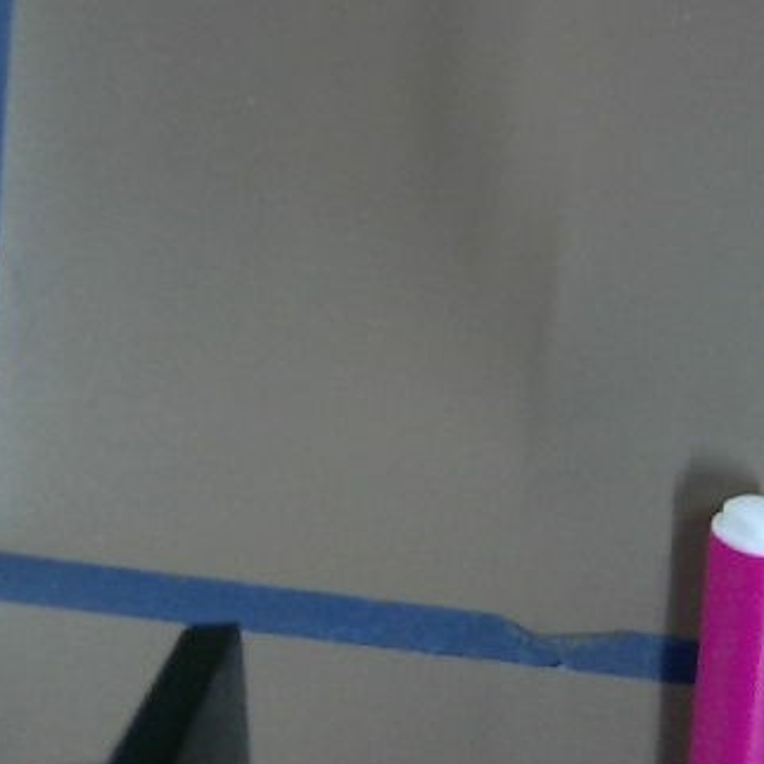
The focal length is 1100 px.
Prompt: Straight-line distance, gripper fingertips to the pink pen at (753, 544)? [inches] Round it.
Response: 2 inches

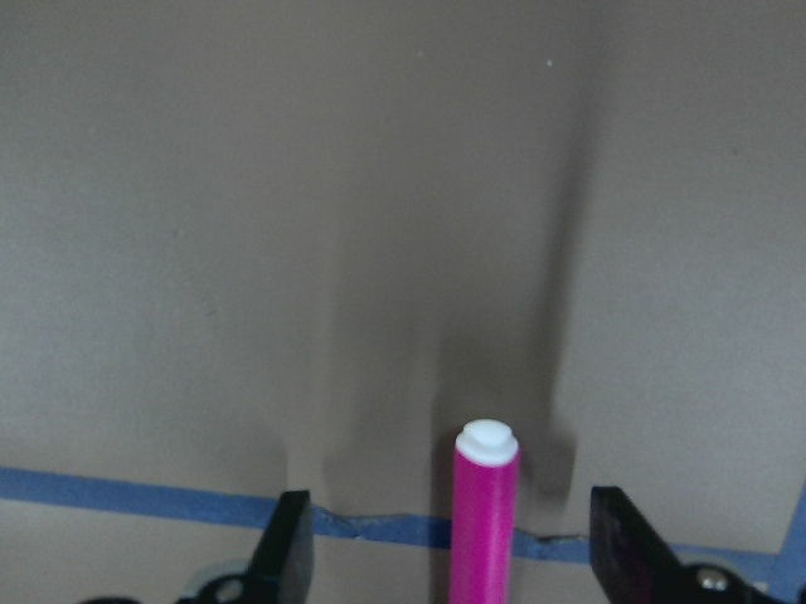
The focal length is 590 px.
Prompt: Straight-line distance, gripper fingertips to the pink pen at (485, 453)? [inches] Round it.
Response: 1 inch

